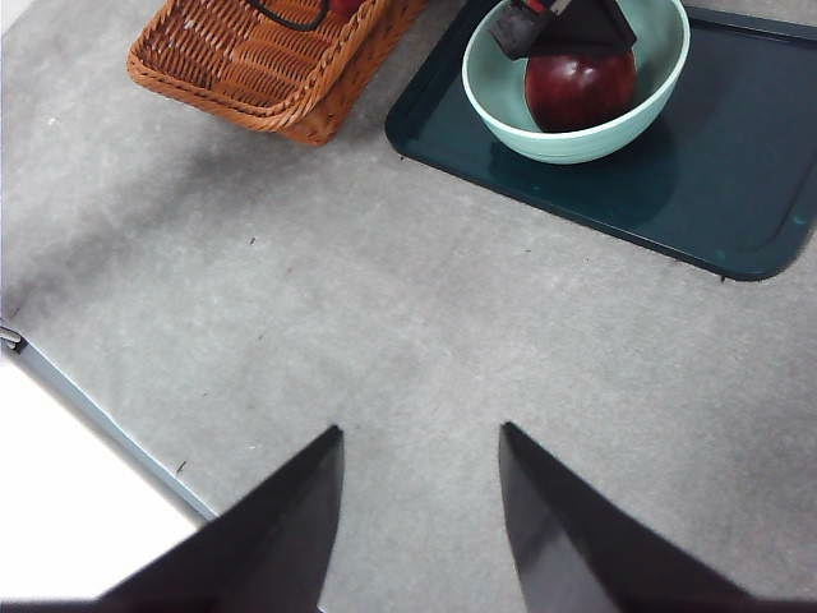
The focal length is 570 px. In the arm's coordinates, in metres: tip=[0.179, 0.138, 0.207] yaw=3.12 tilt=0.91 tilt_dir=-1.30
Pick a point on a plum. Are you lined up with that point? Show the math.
Plum: pixel (581, 87)
Spot straight below the gripper: (553, 538)
Offset right in the picture ≈ 0.046 m
Offset up in the picture ≈ 0.222 m
Picture right, in the arm's axes = (cos(yaw), sin(yaw)) = (cos(3.12), sin(3.12)) = (-1.000, 0.022)
Picture up, in the arm's axes = (-sin(yaw), cos(yaw)) = (-0.022, -1.000)
Move = offset right × picture right + offset up × picture up = 0.046 × (-1.000, 0.022) + 0.222 × (-0.022, -1.000) = (-0.051, -0.221) m
New position = tip + move = (0.179, 0.138) + (-0.051, -0.221) = (0.128, -0.083) m
Distance to move = √((-0.051)² + (-0.221)²) = 0.227 m
Lined up (within 0.02 m)? 0.227 ≥ 0.02, so no
